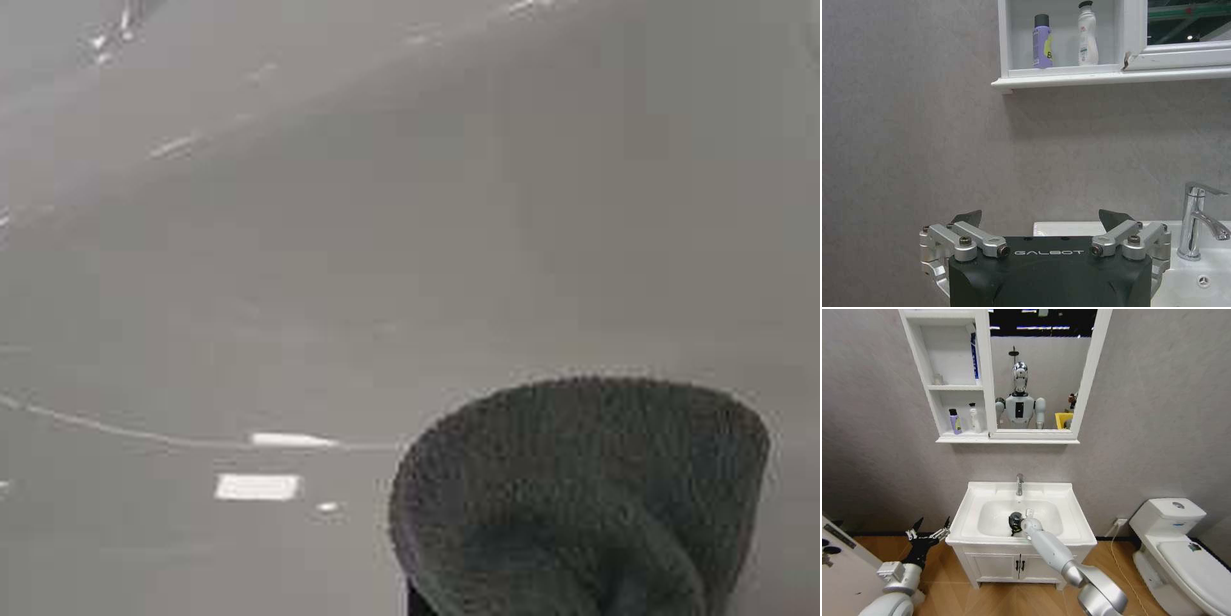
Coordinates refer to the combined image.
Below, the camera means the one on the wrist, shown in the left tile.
> how far away is pixel (x=103, y=380) from pixel (x=670, y=349)
Options: 7.5cm | 14.5cm | 3.8cm
14.5cm
> need distance pixel (x=487, y=258) to pixel (x=223, y=260)
Options: 6.6cm | 14.4cm | 3.1cm | 1.4cm
6.6cm
> How far does pixel (x=487, y=258) lie from the point of view of this shot?
Options: 64.1cm | 100.0cm | 26.4cm | 41.1cm
26.4cm
> Now determine: pixel (x=818, y=21) or pixel (x=670, y=349), which is farther from the camera?
Options: pixel (x=818, y=21) | pixel (x=670, y=349)
pixel (x=670, y=349)
> Need depth of pixel (x=135, y=497) from the camera.
Options: 29.6cm | 15.8cm
29.6cm
